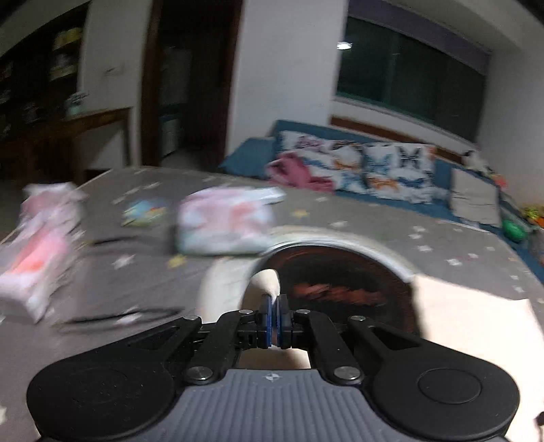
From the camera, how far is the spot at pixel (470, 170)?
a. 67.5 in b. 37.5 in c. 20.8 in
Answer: a
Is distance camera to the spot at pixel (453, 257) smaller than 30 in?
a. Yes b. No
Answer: a
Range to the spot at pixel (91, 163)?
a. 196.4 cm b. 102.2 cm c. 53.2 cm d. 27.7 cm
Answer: a
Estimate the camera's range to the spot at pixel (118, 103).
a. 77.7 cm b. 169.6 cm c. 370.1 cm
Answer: b
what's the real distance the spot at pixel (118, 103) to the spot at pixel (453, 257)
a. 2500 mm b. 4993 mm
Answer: a
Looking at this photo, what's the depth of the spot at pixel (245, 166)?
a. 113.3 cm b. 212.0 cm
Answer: a
